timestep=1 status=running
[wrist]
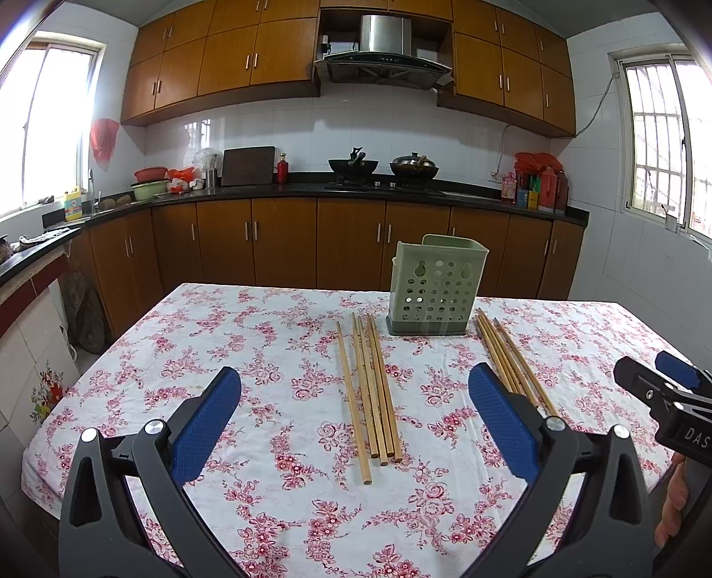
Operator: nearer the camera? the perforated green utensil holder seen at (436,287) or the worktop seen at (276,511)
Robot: The worktop
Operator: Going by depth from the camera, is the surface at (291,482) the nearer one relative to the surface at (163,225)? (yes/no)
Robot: Yes
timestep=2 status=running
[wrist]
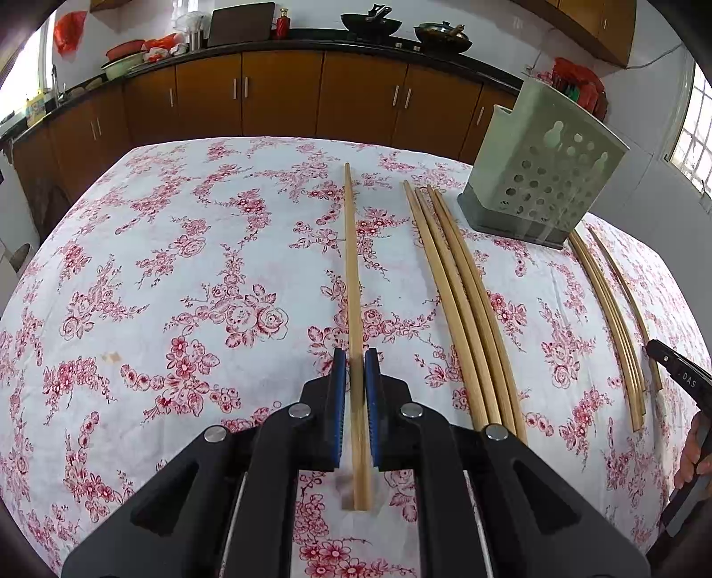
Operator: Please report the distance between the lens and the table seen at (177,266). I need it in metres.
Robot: 0.151 meters
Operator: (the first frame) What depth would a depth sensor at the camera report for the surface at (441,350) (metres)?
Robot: 0.377 meters
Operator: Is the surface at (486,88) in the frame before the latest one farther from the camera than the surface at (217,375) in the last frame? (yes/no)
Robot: Yes
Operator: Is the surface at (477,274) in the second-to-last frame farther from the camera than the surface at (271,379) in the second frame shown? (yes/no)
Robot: Yes
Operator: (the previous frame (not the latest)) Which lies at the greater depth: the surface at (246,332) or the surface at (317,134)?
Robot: The surface at (317,134)
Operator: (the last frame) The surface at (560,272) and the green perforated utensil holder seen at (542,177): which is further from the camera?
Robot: The surface at (560,272)
